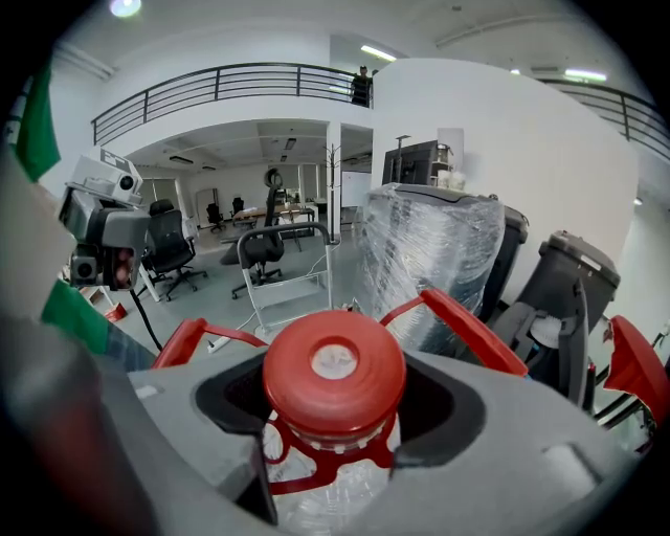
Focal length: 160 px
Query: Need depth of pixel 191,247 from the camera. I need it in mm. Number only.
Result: 1561
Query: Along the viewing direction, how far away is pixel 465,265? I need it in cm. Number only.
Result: 47.9
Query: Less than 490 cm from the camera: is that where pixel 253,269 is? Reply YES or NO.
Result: YES
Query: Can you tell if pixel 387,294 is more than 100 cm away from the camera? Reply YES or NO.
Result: NO
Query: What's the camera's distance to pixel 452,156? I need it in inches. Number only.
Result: 47.1
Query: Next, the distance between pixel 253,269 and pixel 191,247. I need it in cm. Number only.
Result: 88.1
